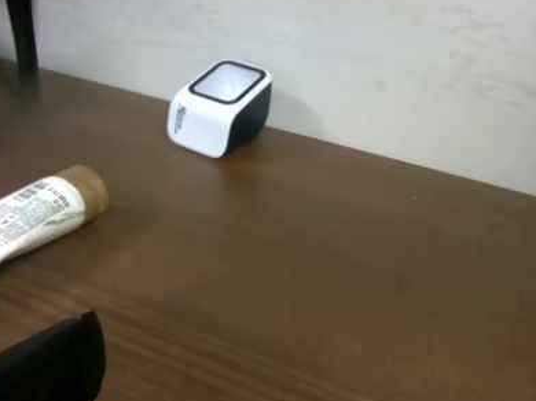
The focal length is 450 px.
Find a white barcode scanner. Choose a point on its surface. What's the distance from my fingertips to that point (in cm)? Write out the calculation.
Where the fingertips would meet: at (312, 347), depth ≈ 9.5 cm
White barcode scanner: at (217, 114), depth ≈ 52.6 cm
Forward = object depth − fingertip depth = 52.6 − 9.5 = 43.1 cm
Right of the fingertips ≈ -11.3 cm
Down from the fingertips ≈ -11.6 cm
Total distance = √(forward² + right² + down²) = √(43.1² + (-11.3)² + (-11.6)²) = 46.0 cm
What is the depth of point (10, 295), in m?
0.314
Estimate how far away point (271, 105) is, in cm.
65.6
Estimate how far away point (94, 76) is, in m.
0.717
